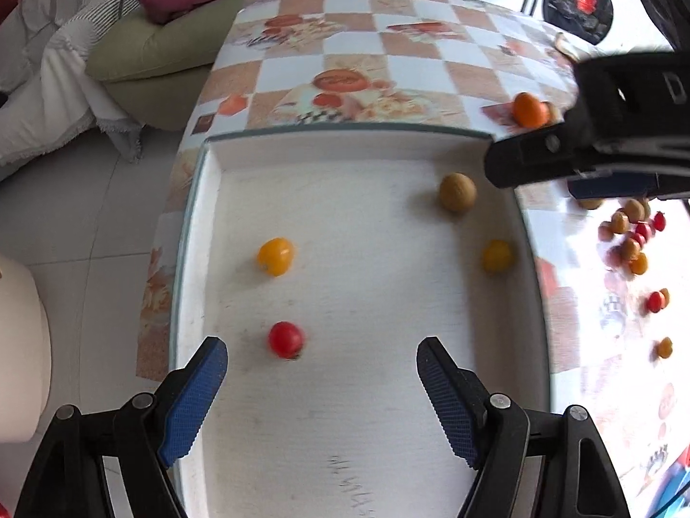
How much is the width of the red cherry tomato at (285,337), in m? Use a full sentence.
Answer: Width-wise, the red cherry tomato at (285,337) comes in at 0.019 m.
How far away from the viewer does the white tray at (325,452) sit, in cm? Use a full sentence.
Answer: The camera sees the white tray at (325,452) at a depth of 14.3 cm.
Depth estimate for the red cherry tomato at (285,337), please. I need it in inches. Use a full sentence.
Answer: From where the picture was taken, the red cherry tomato at (285,337) is about 6.0 in away.
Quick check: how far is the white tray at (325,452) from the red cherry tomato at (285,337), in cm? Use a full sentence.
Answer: From the white tray at (325,452) to the red cherry tomato at (285,337) it is 7.2 cm.
